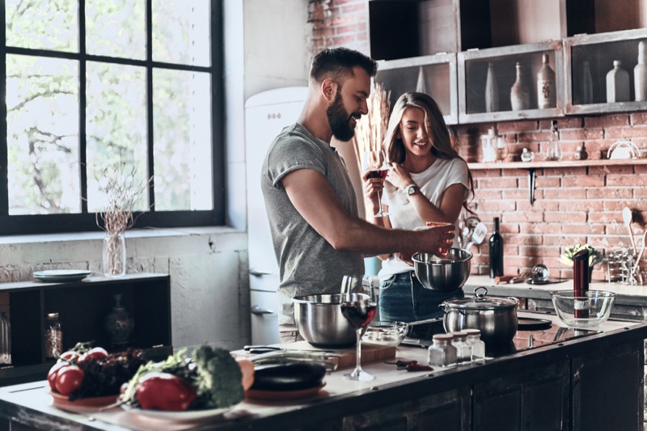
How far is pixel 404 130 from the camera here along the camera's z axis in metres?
3.80

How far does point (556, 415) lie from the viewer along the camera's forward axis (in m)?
2.66

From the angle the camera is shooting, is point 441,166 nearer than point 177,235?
Yes

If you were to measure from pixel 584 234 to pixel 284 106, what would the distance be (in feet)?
6.71

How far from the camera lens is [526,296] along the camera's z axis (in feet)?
15.3

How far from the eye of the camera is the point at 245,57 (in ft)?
19.1

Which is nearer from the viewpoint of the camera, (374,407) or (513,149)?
(374,407)

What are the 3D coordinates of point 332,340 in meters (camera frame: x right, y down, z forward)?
(0.03, 0.35, 2.40)

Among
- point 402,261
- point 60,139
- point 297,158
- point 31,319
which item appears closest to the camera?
point 297,158

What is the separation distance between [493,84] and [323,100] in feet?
7.80

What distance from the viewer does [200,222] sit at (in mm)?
5867

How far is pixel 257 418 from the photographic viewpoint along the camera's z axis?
1.81 m

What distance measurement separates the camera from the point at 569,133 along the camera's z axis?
5.12 metres

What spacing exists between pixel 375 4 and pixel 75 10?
1.90 metres

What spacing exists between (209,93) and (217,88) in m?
0.07

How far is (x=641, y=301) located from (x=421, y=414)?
7.95 ft

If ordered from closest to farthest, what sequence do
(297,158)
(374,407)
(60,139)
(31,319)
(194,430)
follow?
(194,430)
(374,407)
(297,158)
(31,319)
(60,139)

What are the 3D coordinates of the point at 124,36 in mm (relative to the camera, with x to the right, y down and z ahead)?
(-1281, -1153, 5453)

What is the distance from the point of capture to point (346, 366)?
7.69 feet

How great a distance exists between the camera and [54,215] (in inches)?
200

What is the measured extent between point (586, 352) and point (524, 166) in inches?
99.8

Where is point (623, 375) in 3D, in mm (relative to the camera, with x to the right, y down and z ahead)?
(1057, 565, 2982)

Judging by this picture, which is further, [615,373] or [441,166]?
[441,166]
